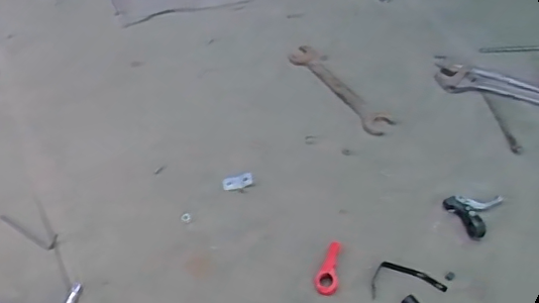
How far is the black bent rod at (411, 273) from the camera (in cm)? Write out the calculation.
Edges: (371, 294), (447, 287)
Physical size parallel to the image plane ≈ 11.3 cm
Size in pixels = √((447 - 371)² + (294 - 287)²) = 76 px
Focal length ≈ 570 px
Distance = focal length · physical size / size in pixels = 570 · 11.3 / 76 = 84.8 cm
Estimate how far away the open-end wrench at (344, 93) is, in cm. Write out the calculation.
Edges: (294, 52), (383, 134)
Physical size parallel to the image plane ≈ 23.0 cm
Size in pixels = √((383 - 294)² + (134 - 52)²) = 121 px
Distance = focal length · physical size / size in pixels = 570 · 23.0 / 121 = 108.3 cm
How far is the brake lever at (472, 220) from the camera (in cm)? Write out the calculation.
Edges: (442, 201), (502, 201)
Physical size parallel to the image plane ≈ 9.6 cm
Size in pixels = 502 - 442 = 60 px
Distance = focal length · physical size / size in pixels = 570 · 9.6 / 60 = 91.2 cm
